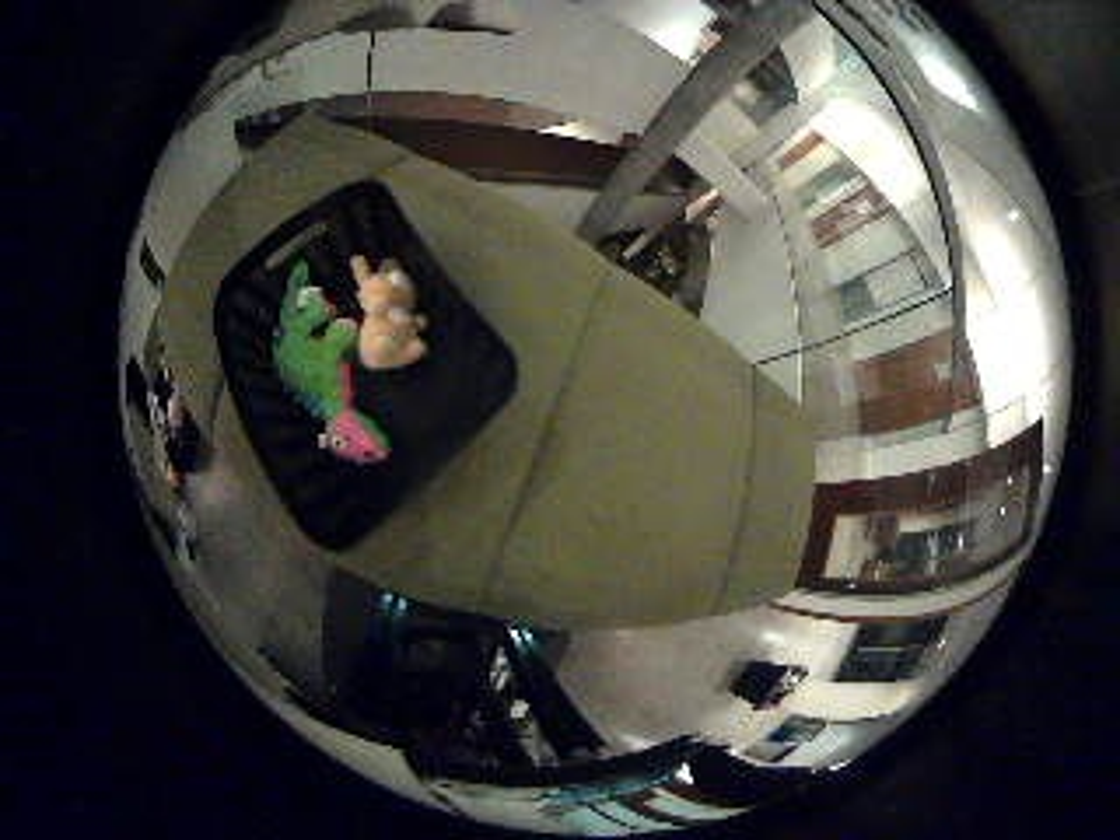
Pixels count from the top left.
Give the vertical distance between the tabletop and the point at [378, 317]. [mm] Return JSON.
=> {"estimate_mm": 88}
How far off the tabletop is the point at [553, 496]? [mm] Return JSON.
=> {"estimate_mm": 0}
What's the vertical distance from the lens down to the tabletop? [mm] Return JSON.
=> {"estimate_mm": 420}
